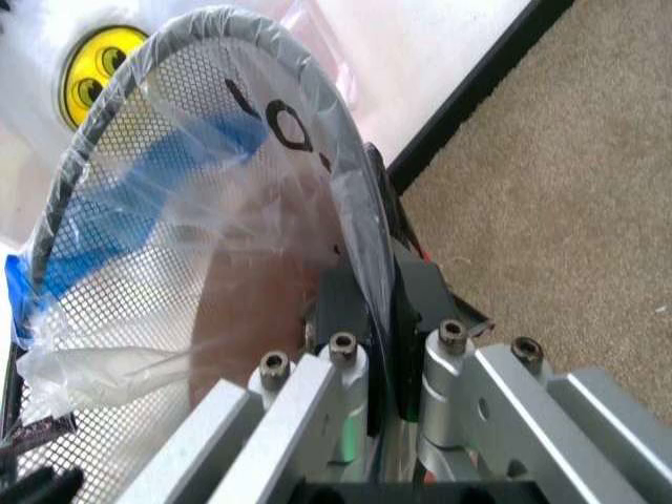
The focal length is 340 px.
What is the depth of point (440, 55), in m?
0.440
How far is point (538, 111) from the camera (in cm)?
45.6
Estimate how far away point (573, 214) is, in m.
0.394
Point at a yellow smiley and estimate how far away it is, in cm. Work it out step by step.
Pixel: (103, 51)
Edge pixels: (61, 109), (123, 26)
Size in pixels = √((123 - 61)² + (109 - 26)²) = 104 px
Physical size ≈ 8.7 cm
Distance = focal length · physical size / size in pixels = 340 · 8.7 / 104 = 28.4 cm
